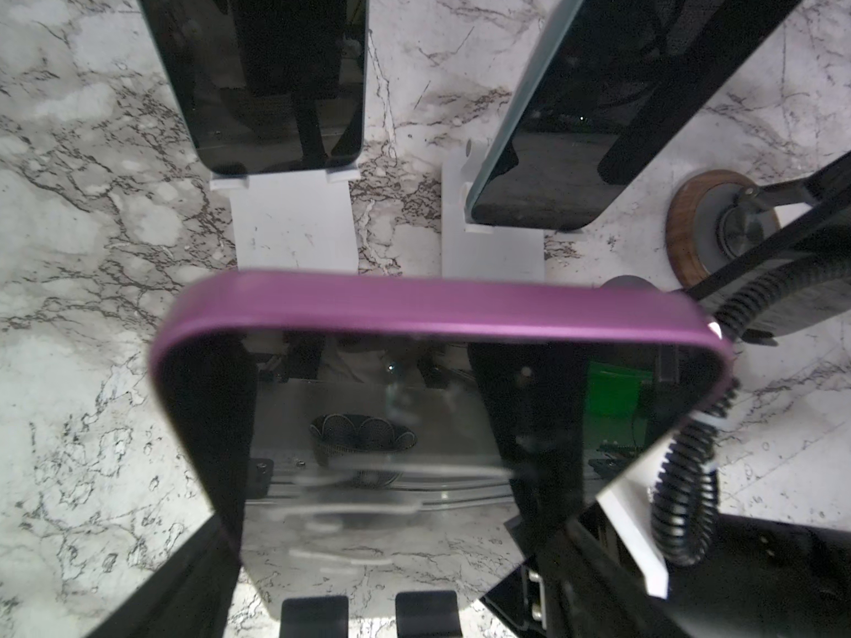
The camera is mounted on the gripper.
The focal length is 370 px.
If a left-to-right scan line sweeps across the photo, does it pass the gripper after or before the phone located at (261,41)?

after

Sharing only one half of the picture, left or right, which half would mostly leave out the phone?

right

